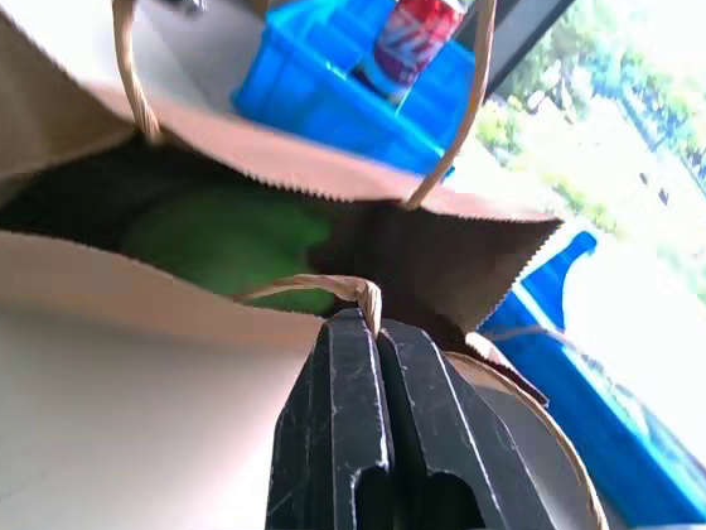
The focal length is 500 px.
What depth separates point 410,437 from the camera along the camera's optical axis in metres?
0.061

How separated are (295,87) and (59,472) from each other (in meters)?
0.269

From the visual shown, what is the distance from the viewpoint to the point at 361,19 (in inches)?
20.26

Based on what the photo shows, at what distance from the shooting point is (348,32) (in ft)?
1.676

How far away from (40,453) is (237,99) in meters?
0.272

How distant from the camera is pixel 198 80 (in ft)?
1.255

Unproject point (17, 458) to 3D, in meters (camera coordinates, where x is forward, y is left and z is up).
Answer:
(0.167, 0.119, -0.069)

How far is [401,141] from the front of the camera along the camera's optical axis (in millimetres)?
342

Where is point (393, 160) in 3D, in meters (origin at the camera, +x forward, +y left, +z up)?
(0.353, -0.029, 0.073)

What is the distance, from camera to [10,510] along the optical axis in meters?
0.158

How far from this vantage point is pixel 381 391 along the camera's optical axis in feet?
0.218

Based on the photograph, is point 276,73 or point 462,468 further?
point 276,73

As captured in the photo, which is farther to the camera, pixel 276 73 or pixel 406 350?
pixel 276 73

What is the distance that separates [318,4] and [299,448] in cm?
42.9

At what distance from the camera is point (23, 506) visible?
0.160 meters

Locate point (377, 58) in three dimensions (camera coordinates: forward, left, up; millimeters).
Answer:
(422, -20, 174)

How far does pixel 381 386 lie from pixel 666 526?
1.179 feet

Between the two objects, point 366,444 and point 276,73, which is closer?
point 366,444

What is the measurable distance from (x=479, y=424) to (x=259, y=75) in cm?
33.1

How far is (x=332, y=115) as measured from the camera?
1.135ft
